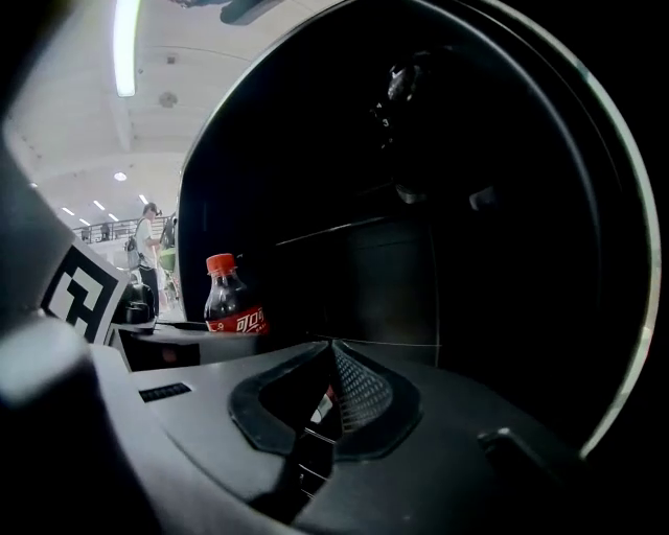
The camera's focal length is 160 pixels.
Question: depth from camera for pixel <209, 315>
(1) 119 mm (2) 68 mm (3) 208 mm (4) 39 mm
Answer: (1)

